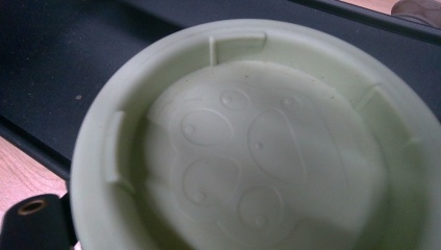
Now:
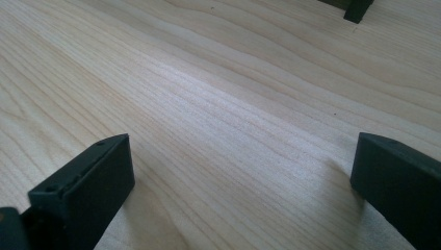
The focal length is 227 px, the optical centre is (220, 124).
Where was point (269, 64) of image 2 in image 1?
out of view
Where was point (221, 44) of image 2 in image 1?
out of view
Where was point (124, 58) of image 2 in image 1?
out of view
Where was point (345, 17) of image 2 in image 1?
out of view
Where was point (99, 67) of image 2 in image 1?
out of view
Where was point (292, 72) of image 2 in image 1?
out of view
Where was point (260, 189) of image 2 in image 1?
out of view
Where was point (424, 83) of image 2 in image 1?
out of view
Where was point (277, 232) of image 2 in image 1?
out of view
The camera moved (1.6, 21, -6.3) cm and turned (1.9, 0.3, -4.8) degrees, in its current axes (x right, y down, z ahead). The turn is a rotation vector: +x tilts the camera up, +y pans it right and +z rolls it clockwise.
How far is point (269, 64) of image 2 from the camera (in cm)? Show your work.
Match in image 1: out of view, so can't triangulate
Estimated depth: about 12.5 cm
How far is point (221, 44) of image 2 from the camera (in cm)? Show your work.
Match in image 1: out of view, so can't triangulate
Estimated depth: about 13.2 cm
